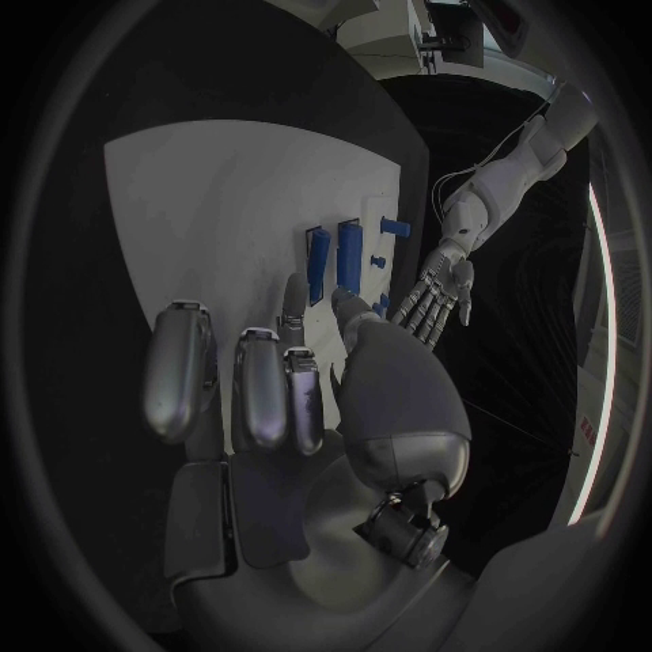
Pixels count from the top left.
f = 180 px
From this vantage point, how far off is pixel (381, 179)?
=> 25.8 centimetres
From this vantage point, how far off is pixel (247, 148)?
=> 10.1 centimetres
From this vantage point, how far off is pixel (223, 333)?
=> 12.9 centimetres
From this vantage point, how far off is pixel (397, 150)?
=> 28.7 centimetres
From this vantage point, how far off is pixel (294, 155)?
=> 13.2 centimetres
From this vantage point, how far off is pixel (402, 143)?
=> 30.1 centimetres
